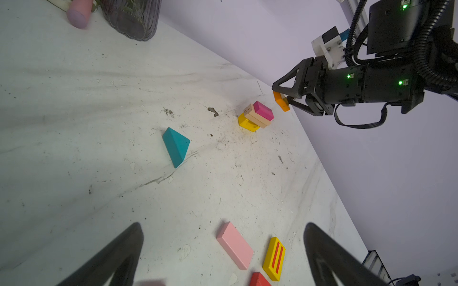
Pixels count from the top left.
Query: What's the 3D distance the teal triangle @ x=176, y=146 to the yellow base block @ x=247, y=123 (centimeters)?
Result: 24.0 centimeters
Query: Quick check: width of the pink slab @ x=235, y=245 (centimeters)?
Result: 3.3 centimeters
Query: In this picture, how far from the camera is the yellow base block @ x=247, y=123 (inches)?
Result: 17.3 inches
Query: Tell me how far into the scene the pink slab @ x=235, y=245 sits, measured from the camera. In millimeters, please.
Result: 245 millimeters
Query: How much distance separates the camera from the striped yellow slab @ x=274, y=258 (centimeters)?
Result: 28.0 centimeters
